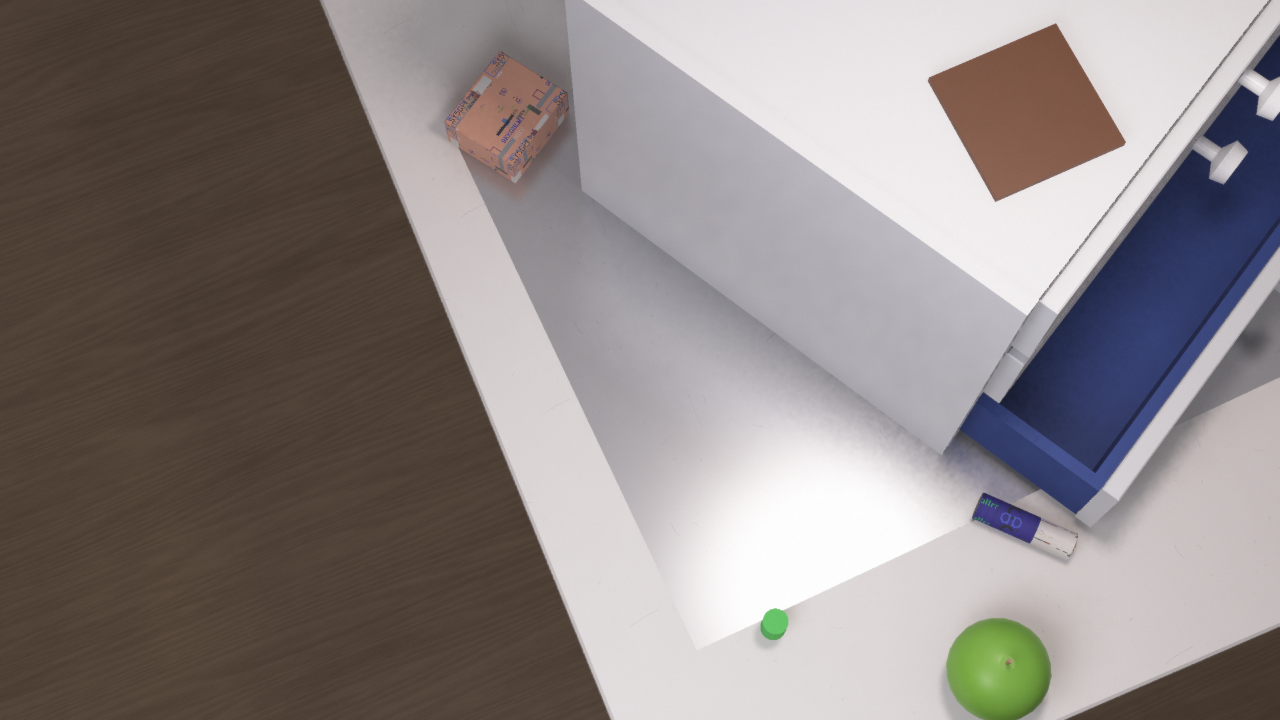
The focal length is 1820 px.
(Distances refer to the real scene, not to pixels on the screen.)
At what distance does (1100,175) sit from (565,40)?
462 mm

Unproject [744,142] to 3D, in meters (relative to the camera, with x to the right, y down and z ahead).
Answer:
(0.056, -0.117, 0.981)

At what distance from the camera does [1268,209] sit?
48.05 inches

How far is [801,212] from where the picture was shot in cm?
100.7

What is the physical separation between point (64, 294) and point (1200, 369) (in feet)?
4.441

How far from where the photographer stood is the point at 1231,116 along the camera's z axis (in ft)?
4.072

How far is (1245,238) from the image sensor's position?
1.214 metres

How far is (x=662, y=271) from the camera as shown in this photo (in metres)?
1.224

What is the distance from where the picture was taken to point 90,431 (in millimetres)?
1987

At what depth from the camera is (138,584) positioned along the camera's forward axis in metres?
1.936

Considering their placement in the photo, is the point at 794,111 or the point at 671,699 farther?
the point at 671,699

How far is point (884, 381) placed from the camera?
1142mm

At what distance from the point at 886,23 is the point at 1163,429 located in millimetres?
317

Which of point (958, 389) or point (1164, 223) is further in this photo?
point (1164, 223)

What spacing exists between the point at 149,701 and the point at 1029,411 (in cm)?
109.8

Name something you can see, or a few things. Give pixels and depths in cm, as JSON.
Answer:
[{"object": "cap", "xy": [774, 624], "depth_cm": 112.7}, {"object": "battery", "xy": [1025, 526], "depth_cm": 115.2}]

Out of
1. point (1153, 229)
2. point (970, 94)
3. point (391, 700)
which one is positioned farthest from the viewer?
point (391, 700)

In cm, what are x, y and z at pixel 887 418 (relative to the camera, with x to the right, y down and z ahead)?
(16.2, 3.8, 119.2)
